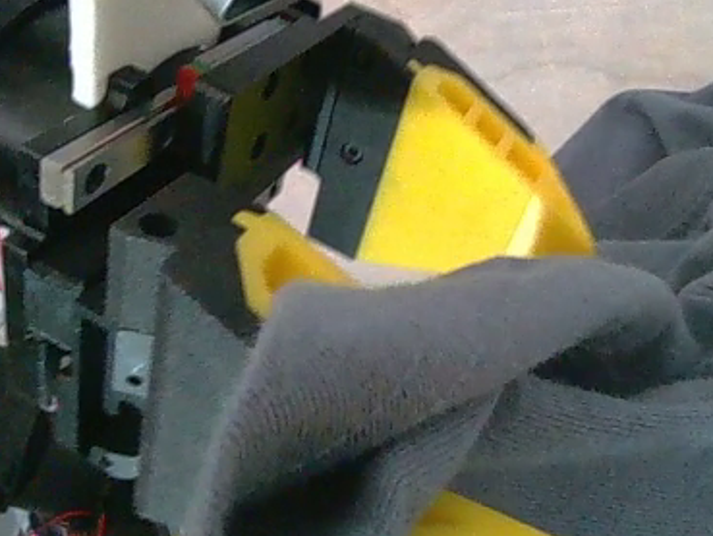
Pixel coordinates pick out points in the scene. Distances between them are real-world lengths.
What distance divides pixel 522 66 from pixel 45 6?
36.3cm

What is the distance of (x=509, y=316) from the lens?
0.086 metres

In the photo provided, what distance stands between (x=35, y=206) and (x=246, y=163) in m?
0.046

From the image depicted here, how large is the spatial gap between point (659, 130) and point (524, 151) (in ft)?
0.495

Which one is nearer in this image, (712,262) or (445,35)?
(712,262)

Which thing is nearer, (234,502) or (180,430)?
(234,502)

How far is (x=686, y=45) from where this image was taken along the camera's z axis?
40.0 centimetres

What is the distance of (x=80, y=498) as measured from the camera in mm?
486

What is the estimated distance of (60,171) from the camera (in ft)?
0.403

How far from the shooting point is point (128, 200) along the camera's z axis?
5.74 inches

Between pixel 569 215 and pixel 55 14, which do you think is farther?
pixel 569 215

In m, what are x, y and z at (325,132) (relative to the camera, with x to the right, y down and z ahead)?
(-0.008, -0.035, 0.195)

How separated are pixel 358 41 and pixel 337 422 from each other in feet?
0.422

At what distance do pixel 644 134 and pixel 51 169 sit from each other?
0.860 feet

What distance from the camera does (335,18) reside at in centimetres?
18.1

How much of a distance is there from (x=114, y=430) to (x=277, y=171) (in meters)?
0.070

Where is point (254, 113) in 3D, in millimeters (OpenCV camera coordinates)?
(-21, -32, 154)

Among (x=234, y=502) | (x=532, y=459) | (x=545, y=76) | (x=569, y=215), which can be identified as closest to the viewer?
(x=234, y=502)

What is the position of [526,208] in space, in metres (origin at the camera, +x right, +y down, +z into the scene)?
(0.040, -0.014, 0.179)

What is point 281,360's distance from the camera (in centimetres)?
6.9

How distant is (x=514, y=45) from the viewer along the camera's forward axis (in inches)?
19.09

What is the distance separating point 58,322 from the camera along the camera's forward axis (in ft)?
0.436

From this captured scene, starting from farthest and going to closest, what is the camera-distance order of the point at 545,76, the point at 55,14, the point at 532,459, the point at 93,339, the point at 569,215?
the point at 545,76, the point at 569,215, the point at 55,14, the point at 93,339, the point at 532,459
